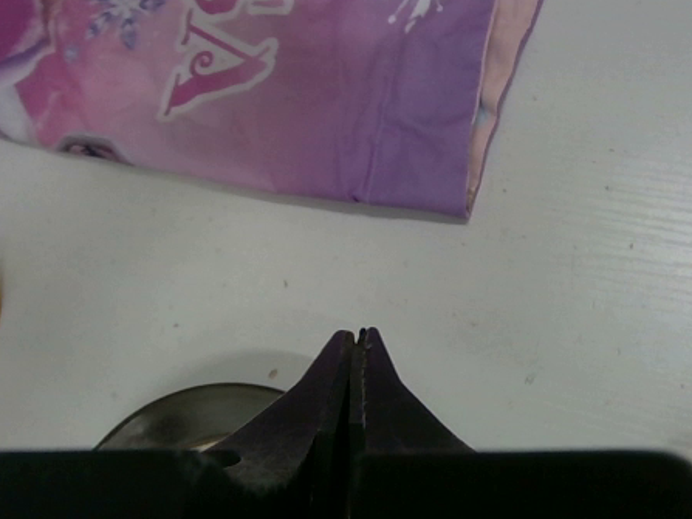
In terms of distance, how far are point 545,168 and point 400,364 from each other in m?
0.11

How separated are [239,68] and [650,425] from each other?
0.909 ft

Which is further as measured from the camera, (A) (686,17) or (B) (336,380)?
(A) (686,17)

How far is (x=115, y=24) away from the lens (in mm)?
407

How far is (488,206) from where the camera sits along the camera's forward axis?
0.879 ft

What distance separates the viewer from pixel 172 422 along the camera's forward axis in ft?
0.98

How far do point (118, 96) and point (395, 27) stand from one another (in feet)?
0.62

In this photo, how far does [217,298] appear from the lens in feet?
1.08

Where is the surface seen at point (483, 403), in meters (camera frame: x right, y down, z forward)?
(0.057, 0.060, 0.250)

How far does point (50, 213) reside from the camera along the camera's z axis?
0.40m

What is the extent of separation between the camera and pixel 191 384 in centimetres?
33.0

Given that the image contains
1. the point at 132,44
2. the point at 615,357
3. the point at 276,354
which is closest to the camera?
the point at 615,357

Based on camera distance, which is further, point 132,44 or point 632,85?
point 132,44

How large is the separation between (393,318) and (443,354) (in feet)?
0.09

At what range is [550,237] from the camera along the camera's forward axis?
25.2cm

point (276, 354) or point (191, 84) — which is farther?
point (191, 84)

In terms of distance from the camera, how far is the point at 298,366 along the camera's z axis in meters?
0.30

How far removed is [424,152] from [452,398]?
0.11 metres

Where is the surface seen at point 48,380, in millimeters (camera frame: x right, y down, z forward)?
(-179, 73, 377)

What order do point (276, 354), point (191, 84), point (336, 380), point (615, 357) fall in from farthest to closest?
point (191, 84)
point (276, 354)
point (615, 357)
point (336, 380)

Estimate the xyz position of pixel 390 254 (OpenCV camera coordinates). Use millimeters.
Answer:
(21, -2, 284)

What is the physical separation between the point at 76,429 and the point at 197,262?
0.12m

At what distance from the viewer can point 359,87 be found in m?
0.31
